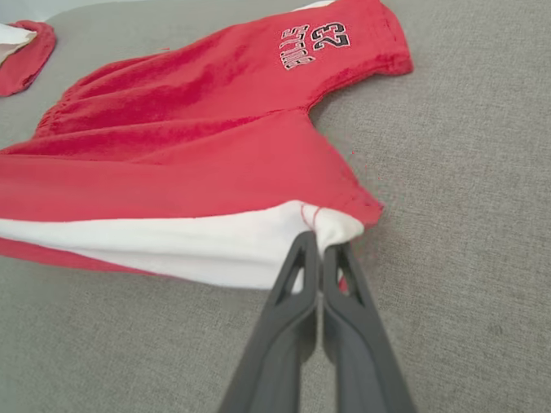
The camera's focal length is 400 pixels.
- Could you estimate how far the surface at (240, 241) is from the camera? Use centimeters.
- 15.8 cm
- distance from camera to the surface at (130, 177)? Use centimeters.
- 24.1 cm
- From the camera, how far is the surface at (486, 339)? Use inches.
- 7.4 in
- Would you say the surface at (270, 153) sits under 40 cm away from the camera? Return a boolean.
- true
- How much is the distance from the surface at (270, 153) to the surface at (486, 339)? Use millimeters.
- 159 mm
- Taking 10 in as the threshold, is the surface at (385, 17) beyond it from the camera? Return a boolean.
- true
